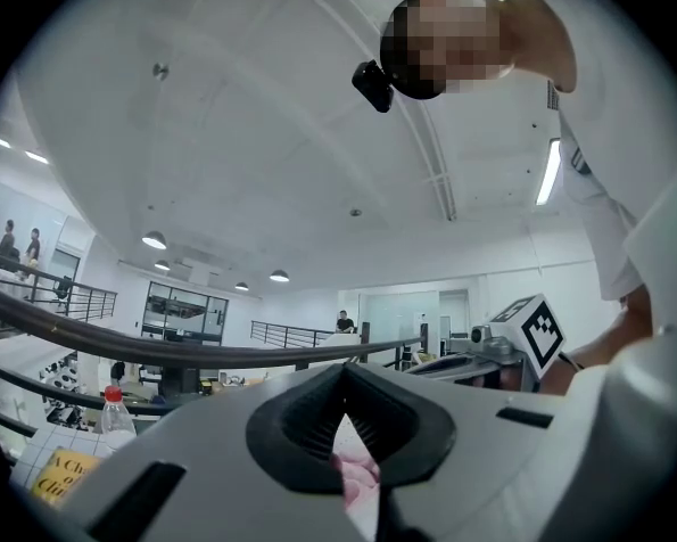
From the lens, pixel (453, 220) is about 299cm away.
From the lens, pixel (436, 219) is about 332cm away.
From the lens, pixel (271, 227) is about 401cm away.
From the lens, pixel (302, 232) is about 426cm away.
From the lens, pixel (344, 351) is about 100cm away.
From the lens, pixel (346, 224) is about 388cm away.
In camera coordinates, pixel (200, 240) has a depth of 426cm.
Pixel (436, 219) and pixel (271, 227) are 381cm apart.
